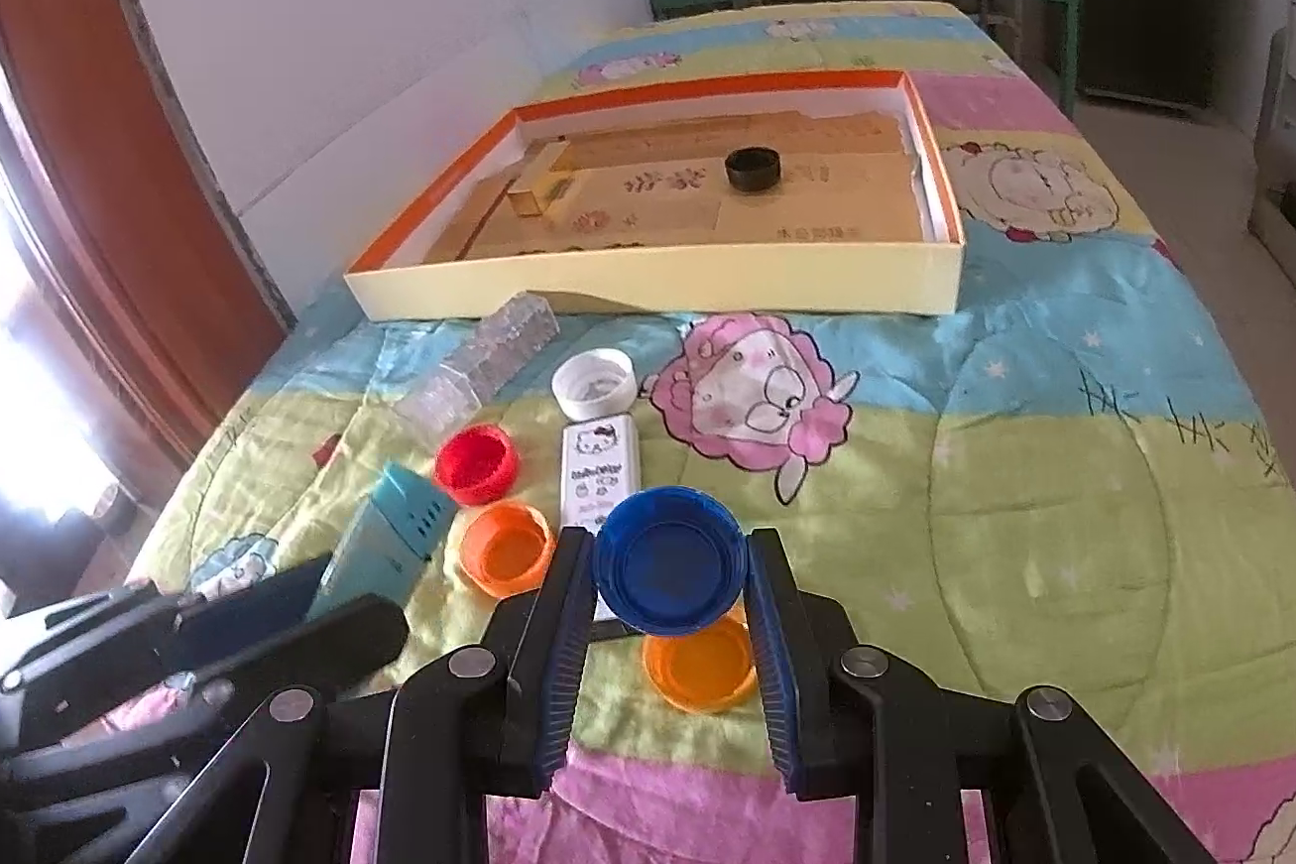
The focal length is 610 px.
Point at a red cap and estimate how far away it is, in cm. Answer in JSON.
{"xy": [478, 461], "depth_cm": 22.0}
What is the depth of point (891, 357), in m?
0.219
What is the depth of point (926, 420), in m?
0.197
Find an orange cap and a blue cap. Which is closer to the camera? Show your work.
Orange cap: pixel (506, 551), depth: about 18.9 cm
Blue cap: pixel (671, 551), depth: about 12.2 cm
Comparison: 12.2 < 18.9
Answer: blue cap
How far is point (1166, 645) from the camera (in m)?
0.119
